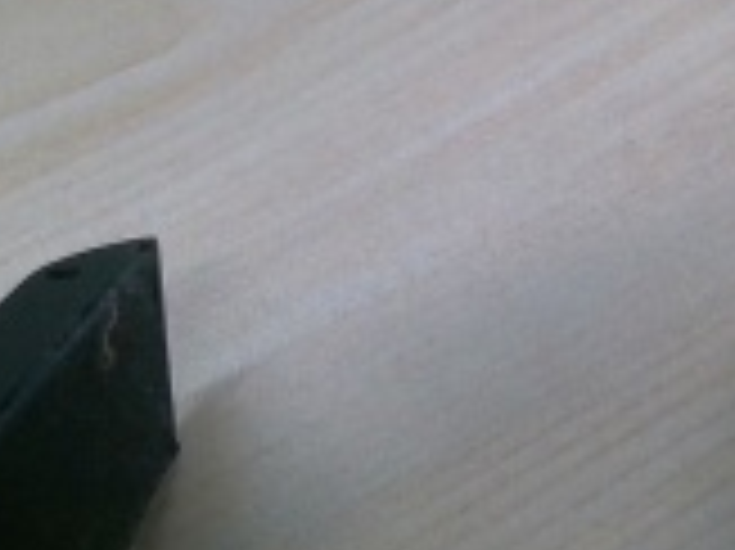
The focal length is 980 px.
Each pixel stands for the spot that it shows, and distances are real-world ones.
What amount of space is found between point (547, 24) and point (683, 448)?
0.195 feet

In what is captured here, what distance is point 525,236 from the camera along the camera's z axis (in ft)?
0.37

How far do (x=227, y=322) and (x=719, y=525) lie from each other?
0.06m

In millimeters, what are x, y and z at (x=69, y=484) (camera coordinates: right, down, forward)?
(-22, 16, 76)

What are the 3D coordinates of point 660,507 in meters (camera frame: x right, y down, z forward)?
(0.030, 0.024, 0.097)

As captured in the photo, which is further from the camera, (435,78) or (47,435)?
(435,78)

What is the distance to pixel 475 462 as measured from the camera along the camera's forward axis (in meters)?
0.10

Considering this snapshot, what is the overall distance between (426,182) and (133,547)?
52 millimetres

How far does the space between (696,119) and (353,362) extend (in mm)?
53

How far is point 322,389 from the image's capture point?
0.11m

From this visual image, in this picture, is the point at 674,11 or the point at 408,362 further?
the point at 674,11

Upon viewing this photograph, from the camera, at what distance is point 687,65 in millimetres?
124

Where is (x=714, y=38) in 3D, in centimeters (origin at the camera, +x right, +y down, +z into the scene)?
(4.6, -3.1, 12.5)

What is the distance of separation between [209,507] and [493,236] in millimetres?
43

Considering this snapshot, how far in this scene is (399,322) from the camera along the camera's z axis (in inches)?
4.31

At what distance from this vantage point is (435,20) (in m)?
0.13

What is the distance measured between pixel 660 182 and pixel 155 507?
68 millimetres

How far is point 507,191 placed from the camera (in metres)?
0.12

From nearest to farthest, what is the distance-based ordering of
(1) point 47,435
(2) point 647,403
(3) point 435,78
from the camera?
(1) point 47,435 < (2) point 647,403 < (3) point 435,78

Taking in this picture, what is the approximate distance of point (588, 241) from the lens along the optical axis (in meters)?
0.11

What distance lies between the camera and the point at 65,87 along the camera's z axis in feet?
0.42

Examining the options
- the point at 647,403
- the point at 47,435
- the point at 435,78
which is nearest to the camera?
the point at 47,435
